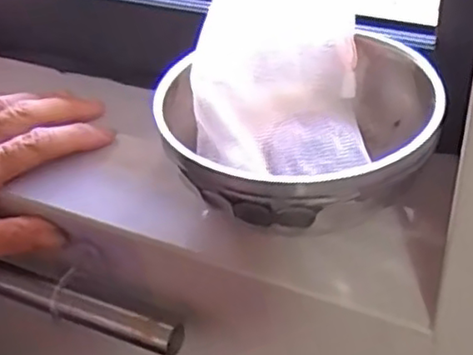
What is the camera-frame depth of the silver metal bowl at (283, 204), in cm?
34.7
